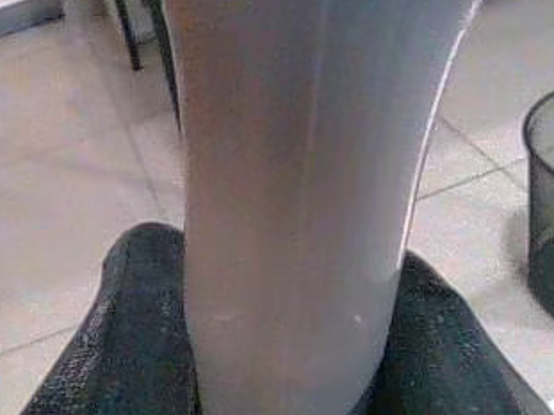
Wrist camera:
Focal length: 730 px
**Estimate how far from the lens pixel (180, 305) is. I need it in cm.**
Approx. 6.9 centimeters.

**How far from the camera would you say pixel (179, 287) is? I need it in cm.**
Approx. 7.0 centimeters.

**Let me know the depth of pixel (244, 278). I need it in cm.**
Approx. 6.0 centimeters.

